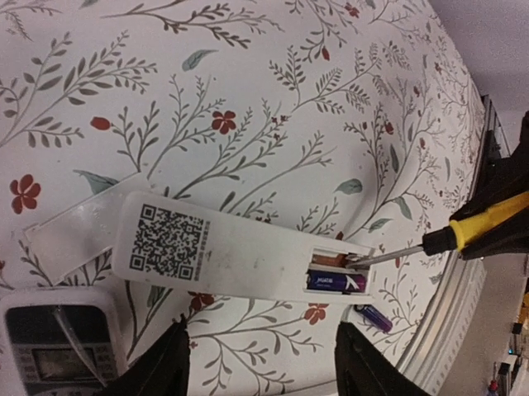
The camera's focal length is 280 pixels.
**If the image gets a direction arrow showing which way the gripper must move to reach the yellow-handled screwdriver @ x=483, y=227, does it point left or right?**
right

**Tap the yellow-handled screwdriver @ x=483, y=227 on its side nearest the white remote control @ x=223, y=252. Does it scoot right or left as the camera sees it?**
right

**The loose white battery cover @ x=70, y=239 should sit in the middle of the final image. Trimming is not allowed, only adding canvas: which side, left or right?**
left

